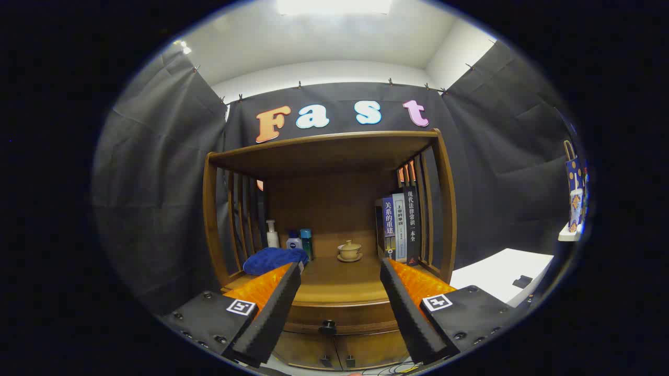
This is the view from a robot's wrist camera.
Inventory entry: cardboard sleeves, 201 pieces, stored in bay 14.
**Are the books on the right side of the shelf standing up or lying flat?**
Standing upright

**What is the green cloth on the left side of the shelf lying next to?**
The cloth on the left side of the shelf is blue, not green, and it lies near some small bottles.

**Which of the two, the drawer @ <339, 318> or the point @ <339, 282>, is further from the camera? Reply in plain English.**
The point @ <339, 282> is the farther one.

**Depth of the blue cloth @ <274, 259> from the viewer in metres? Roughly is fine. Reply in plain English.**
0.48m, roughly.

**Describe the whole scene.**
A wooden cabinet with an open shelf stands in front of dark curtains, with colorful letters above it. The shelf holds bottles, a cloth, a small lidded cup and a few books. Two gripper fingers with orange parts reach in from the bottom of the view.

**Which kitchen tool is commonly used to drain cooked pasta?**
A colander

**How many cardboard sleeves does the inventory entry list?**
201 pieces

